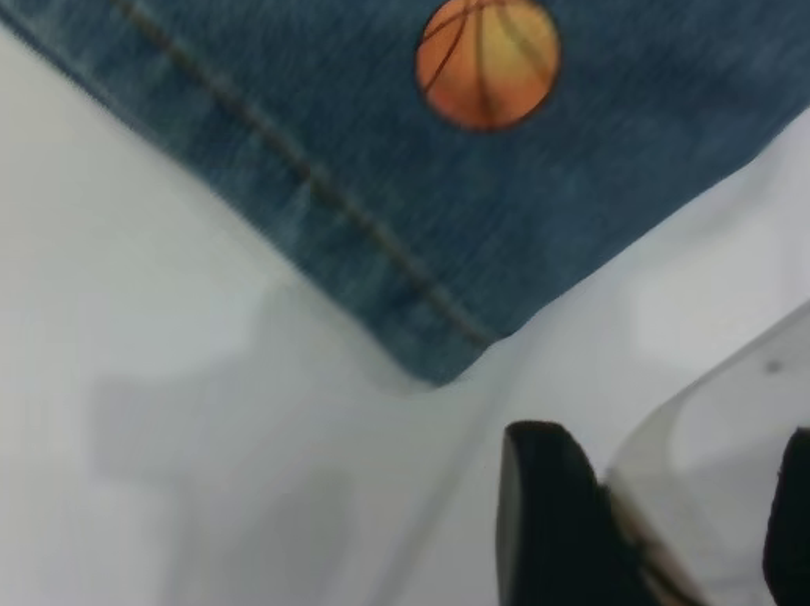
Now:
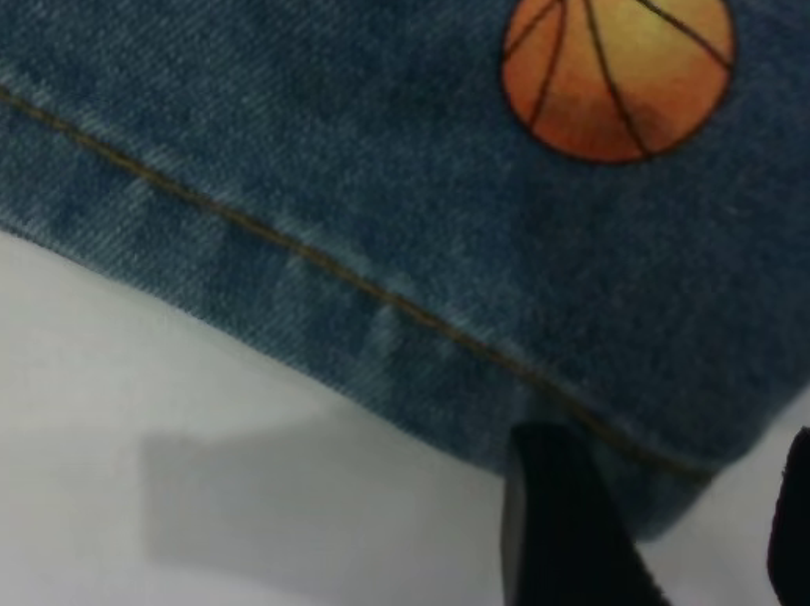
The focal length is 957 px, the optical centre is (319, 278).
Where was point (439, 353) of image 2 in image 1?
[335, 221]
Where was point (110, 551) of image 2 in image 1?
[57, 326]
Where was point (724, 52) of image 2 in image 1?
[551, 74]
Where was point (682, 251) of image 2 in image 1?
[499, 193]
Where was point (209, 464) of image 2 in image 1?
[151, 274]
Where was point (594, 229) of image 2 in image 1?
[450, 166]
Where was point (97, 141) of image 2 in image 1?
[143, 20]
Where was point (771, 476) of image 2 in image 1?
[521, 357]
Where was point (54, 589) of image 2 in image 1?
[4, 347]
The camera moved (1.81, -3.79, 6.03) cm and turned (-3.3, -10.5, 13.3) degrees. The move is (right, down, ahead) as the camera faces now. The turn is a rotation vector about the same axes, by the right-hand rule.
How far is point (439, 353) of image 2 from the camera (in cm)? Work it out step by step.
Match in image 1: (335, 221)
Lens distortion: small
Corrected for the turn = (335, 221) rotated by (3.3, 10.5, -13.3) degrees = (491, 141)
Disparity in y = 141 - 353 = -212 px
Pixels from centre = 141 - 278 = -137 px
Depth = (focal length · move down - pixels from centre · move ahead) / disparity = (957 · (-3.79) - (-137) · 6.03) / (-212) = (-3627.03 - (-826.11)) / (-212) = -2800.92 / (-212) = 13.2 cm
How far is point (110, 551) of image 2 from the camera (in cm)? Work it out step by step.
Match in image 1: (57, 326)
Lens distortion: small
Corrected for the turn = (57, 326) rotated by (3.3, 10.5, -13.3) degrees = (248, 308)
Disparity in y = 308 - 551 = -243 px
Pixels from centre = 308 - 278 = 30 px
Depth = (focal length · move down - pixels from centre · move ahead) / disparity = (957 · (-3.79) - 30 · 6.03) / (-243) = (-3627.03 - 180.9) / (-243) = -3807.93 / (-243) = 15.7 cm
